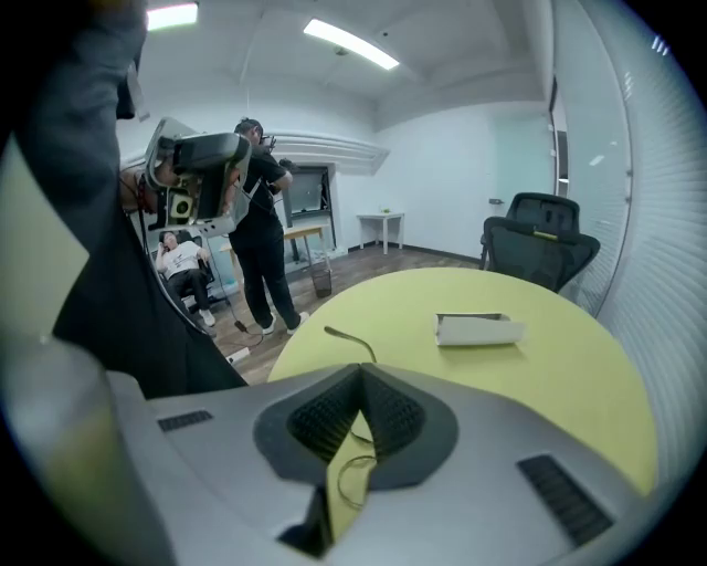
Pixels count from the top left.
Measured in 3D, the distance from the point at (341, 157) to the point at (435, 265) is 8.7 ft.
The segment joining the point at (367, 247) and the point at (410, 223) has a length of 3.7 ft.
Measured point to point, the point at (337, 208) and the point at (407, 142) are 6.1 ft apart.
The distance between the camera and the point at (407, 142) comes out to 8.1 ft.
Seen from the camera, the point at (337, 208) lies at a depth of 10.5 ft.
